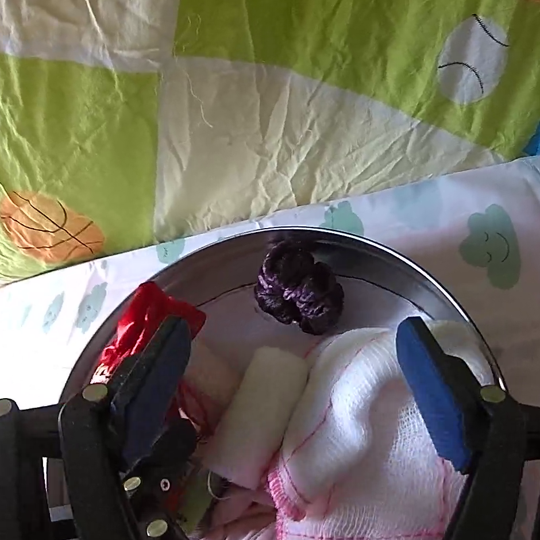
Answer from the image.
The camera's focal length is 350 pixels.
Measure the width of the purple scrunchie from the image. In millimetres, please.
about 52 millimeters
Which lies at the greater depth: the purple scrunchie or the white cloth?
the purple scrunchie
